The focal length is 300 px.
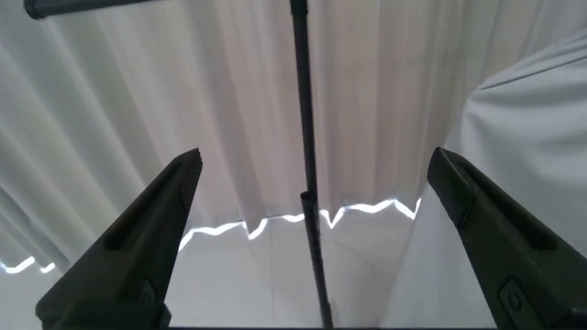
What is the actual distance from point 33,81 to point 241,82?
25.52 inches

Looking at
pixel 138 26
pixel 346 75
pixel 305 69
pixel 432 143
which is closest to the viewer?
pixel 305 69

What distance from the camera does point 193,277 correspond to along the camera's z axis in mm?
1234

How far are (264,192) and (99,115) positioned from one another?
27.82 inches

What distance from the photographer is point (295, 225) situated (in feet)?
4.55

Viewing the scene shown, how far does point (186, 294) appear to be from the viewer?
3.871ft

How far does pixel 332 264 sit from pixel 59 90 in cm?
116.3

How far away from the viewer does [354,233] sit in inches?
52.69

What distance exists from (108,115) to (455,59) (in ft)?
4.09

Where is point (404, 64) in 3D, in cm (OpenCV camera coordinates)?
(41.3, -36.8, 106.9)

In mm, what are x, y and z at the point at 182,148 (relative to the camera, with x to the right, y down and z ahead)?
(-415, -69, 1161)

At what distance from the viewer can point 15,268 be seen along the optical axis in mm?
1341

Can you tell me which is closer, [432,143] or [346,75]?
[346,75]

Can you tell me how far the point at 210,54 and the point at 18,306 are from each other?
1.27m

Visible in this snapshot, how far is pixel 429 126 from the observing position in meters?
1.22

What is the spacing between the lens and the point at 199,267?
1.27m

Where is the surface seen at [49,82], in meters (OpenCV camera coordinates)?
(-0.761, -0.268, 0.944)

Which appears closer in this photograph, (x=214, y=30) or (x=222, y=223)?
(x=214, y=30)

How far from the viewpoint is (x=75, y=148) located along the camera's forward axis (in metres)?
1.07

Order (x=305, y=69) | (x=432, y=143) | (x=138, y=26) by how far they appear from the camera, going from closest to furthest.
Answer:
(x=305, y=69)
(x=138, y=26)
(x=432, y=143)

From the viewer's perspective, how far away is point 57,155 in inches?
42.89

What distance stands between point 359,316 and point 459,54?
100.6 cm
